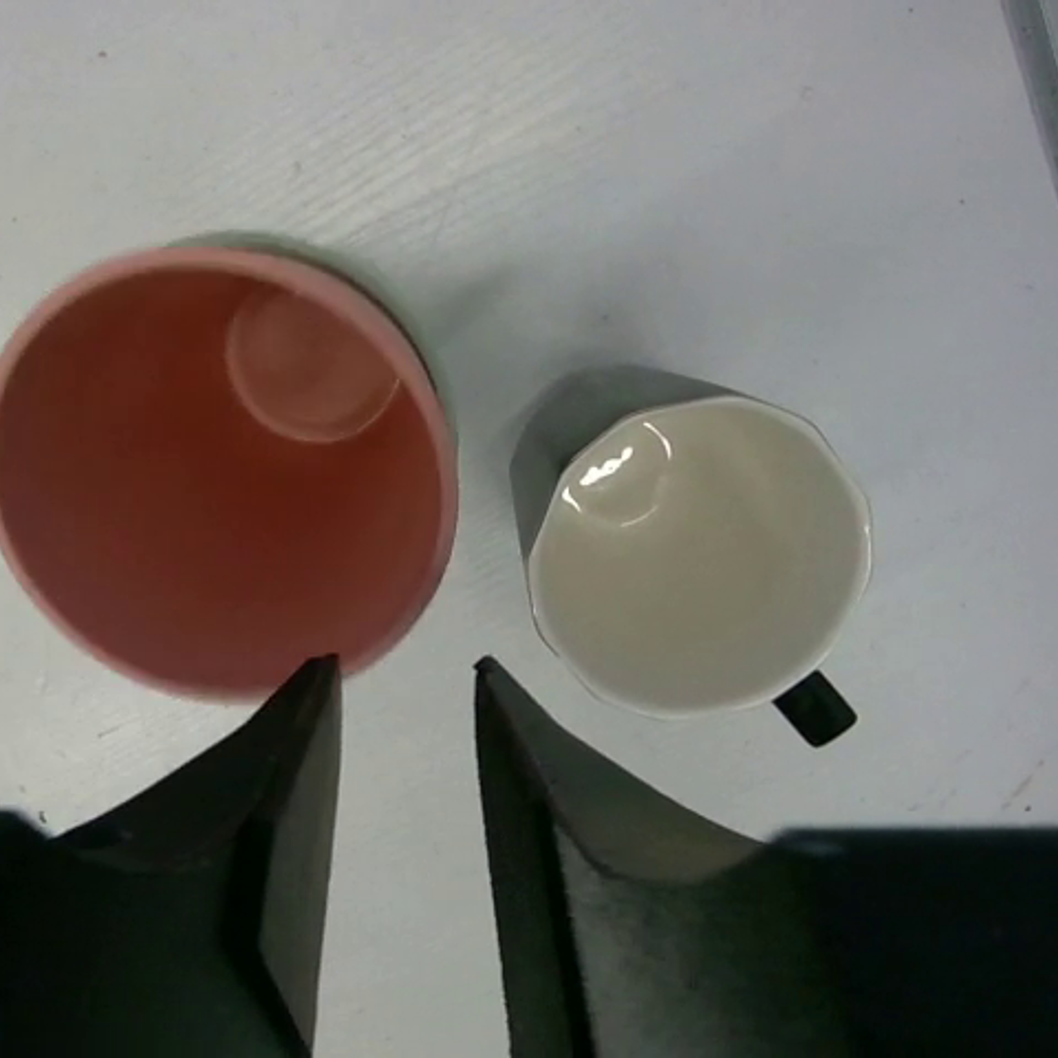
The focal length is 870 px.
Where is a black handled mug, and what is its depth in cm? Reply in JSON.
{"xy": [693, 523], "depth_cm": 29.7}
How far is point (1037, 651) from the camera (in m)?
0.34
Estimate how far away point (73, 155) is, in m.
0.29
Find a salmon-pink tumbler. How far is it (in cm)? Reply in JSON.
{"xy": [219, 452], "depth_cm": 23.8}
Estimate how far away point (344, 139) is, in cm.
28.4
